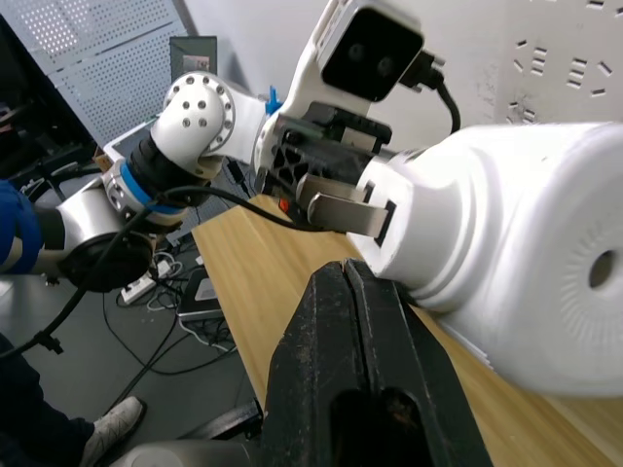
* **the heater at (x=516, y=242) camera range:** 6.6 cm
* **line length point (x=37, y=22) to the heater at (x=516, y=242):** 141.7 cm
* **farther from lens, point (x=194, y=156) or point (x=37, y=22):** point (x=37, y=22)
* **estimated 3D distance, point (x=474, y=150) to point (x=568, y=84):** 19.8 cm
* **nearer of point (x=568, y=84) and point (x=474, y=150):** point (x=474, y=150)
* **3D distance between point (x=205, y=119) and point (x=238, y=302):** 32.1 cm
